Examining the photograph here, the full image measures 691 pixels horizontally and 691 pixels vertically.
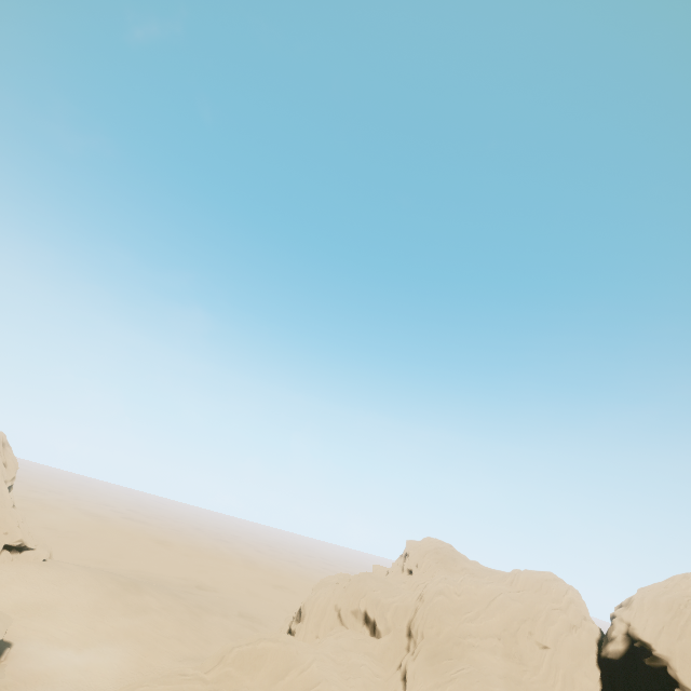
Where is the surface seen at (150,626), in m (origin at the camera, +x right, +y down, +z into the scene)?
(-31.31, 45.18, 55.50)

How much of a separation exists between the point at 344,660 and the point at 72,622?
3945cm

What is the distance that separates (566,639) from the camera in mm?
40125

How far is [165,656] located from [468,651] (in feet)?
145

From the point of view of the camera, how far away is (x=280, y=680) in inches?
1252

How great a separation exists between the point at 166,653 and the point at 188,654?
3949mm

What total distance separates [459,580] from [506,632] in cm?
704

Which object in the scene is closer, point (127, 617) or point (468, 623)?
point (468, 623)

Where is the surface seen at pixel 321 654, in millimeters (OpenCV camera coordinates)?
(-2628, 33462, 37375)

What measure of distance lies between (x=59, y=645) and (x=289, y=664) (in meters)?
34.2

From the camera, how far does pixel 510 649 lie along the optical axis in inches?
1572

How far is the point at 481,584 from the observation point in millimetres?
46406

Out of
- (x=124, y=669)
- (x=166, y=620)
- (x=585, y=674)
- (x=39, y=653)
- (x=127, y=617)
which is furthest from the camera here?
(x=166, y=620)

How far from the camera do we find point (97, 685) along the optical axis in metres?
41.8

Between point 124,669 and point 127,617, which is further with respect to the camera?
point 127,617

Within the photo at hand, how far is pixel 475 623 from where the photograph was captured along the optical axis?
41375mm

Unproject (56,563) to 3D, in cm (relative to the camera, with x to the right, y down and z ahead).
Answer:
(-5235, 3943, 6262)

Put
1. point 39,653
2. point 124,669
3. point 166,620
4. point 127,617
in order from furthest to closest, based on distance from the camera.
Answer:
point 166,620 → point 127,617 → point 124,669 → point 39,653

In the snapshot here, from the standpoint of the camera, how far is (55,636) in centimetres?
4503

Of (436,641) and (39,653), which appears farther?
(39,653)

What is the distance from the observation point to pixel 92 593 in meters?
55.8

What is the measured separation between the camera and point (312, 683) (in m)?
31.8

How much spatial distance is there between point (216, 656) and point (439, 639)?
24.2 m
